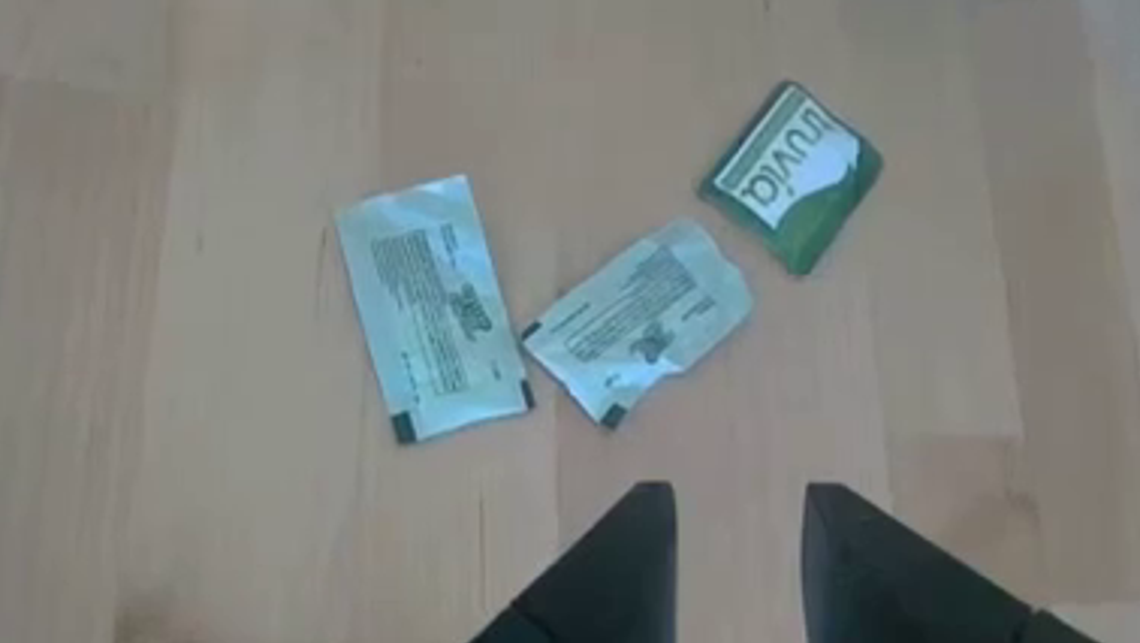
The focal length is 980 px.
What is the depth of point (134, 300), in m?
0.22
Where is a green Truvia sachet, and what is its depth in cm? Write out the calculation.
Pixel: (794, 176)
Opposite edges: (742, 137), (846, 219)
Apparent span = √((846 − 742)² + (219 − 137)²) = 132 px
Actual span ≈ 3.9 cm
Distance = focal length × actual span ÷ apparent span = 980 × 3.9 ÷ 132 = 29.0 cm
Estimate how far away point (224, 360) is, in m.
0.22
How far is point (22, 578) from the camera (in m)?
0.20
